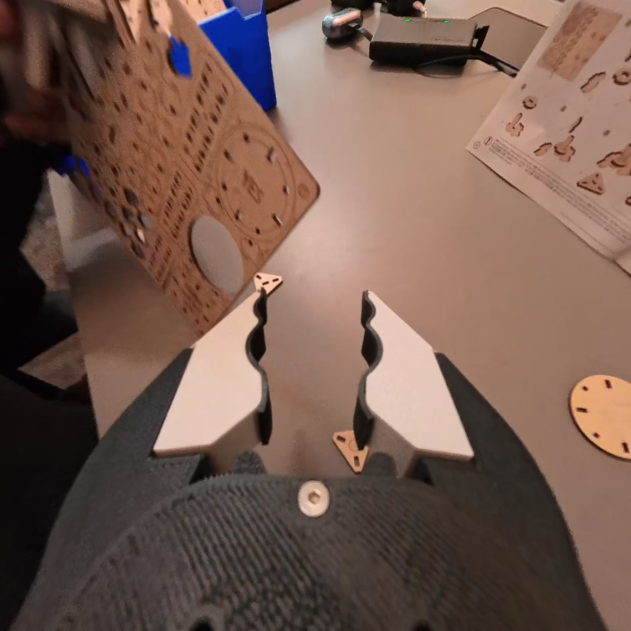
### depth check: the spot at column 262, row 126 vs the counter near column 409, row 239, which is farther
The counter near column 409, row 239

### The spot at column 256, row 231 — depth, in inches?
About 5.5 inches

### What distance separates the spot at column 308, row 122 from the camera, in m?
About 0.347 meters

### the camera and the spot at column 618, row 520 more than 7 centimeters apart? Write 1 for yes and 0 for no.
1

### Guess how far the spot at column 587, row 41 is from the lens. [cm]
About 20.5 centimeters

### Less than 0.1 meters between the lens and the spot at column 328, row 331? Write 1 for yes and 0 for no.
0

